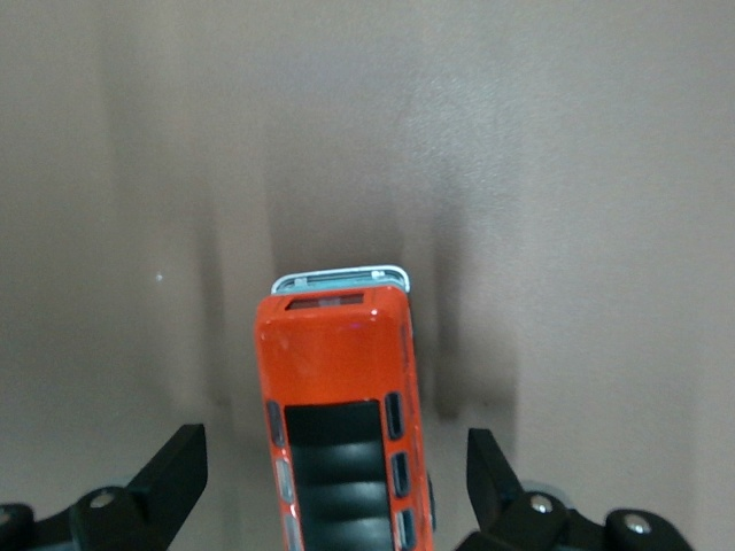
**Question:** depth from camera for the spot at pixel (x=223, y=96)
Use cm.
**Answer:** 16.5 centimeters.

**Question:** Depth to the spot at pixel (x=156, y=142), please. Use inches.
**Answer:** 6.7 inches.

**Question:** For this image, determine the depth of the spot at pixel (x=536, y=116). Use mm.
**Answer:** 160 millimeters.

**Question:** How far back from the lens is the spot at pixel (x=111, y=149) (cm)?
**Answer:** 17.1 centimeters.

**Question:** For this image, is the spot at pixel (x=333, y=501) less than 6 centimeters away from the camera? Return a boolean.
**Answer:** False

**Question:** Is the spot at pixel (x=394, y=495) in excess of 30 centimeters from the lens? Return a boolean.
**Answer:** False

